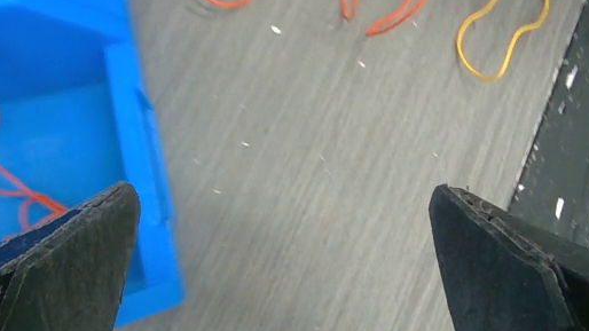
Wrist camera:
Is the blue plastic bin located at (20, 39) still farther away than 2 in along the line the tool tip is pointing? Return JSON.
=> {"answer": true}
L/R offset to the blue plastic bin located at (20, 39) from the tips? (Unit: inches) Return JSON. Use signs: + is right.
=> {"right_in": -5.2}
